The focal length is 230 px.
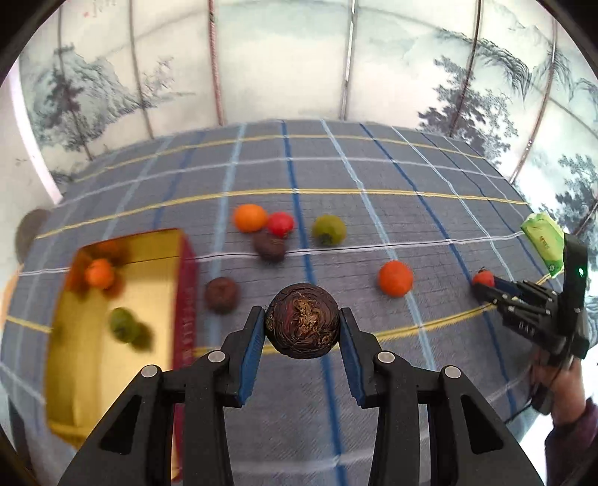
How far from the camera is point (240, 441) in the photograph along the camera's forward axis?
13.7cm

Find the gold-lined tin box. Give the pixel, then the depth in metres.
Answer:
[157, 246], 0.227 metres

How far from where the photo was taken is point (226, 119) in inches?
30.77

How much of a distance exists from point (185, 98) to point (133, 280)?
88.7 cm

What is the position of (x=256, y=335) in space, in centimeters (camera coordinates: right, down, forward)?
(-1.9, 3.7, 9.6)

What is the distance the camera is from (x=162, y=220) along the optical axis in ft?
0.961

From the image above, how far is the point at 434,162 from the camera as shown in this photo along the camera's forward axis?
17.29 inches

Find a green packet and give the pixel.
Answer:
[543,243]

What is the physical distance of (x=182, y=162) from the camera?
39.9 centimetres

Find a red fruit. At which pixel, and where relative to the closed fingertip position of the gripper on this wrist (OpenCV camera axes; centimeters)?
(280, 223), offset (-2.1, -6.8, 12.9)

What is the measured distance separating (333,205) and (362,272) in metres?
0.114

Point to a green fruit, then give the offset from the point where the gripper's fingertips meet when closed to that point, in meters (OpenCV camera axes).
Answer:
(123, 324), offset (-0.167, 0.033, 0.033)

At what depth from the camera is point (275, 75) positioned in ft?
2.167

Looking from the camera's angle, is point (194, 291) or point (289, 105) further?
point (289, 105)

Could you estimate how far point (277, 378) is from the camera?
0.576ft

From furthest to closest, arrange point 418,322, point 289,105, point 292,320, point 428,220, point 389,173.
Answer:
point 289,105
point 389,173
point 428,220
point 418,322
point 292,320

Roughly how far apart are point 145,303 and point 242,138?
1.323 feet

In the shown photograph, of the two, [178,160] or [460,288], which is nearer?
[460,288]

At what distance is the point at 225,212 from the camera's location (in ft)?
0.992

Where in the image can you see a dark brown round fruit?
[302, 320]

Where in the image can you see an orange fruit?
[99, 273]

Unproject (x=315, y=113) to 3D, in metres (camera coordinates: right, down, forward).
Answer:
(0.064, -0.563, 0.804)

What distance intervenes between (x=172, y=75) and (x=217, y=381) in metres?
1.094
